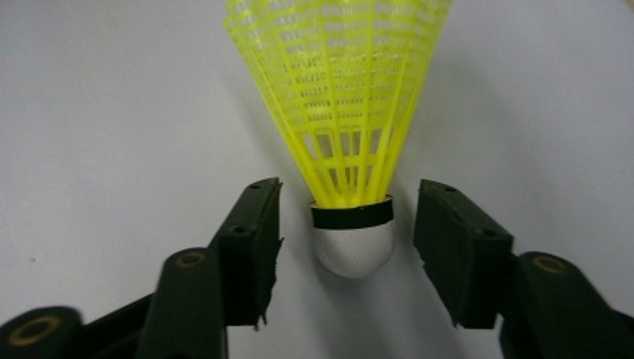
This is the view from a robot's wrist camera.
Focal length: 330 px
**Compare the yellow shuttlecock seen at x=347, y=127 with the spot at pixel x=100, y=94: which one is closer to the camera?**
the yellow shuttlecock seen at x=347, y=127

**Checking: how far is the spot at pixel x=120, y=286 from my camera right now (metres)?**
approximately 0.118 m

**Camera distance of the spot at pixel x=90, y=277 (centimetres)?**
approximately 11.9 cm

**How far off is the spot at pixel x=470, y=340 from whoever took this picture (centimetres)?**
approximately 10.9 cm

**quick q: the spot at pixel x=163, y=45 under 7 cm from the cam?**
no

